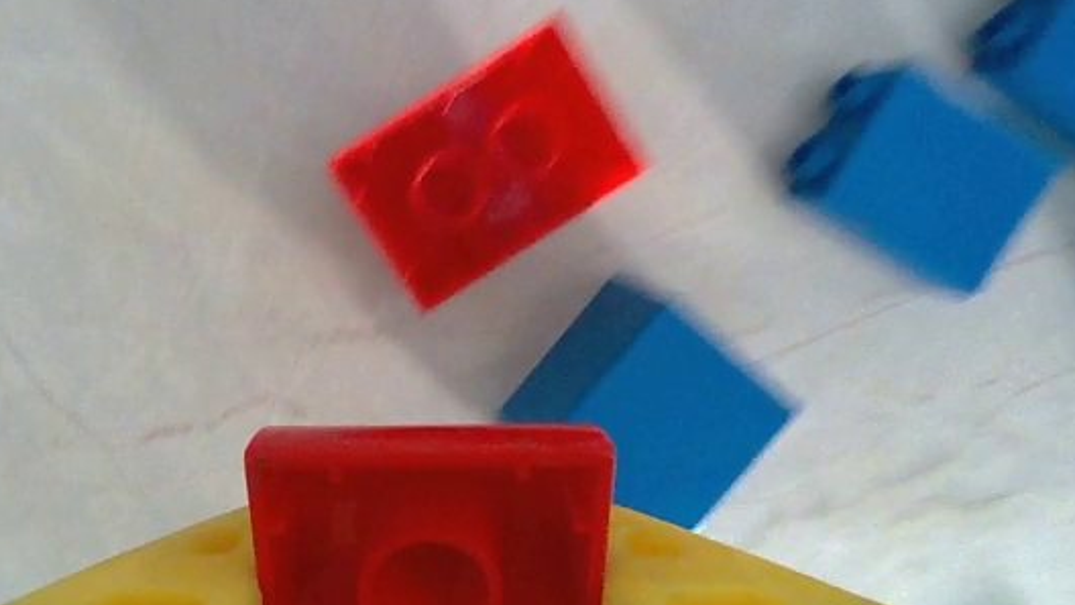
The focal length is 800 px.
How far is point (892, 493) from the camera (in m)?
0.175
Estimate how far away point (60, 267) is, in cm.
15.8
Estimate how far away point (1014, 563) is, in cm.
17.9
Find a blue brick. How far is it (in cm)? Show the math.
Pixel: (923, 176)
Endpoints: (830, 115), (1012, 232)
Size in the image = √((1012 − 830)² + (232 − 115)²) = 216 px
Actual size ≈ 4.1 cm
Distance from the camera = focal length × actual size / size in the image = 800 × 4.1 / 216 = 15.2 cm
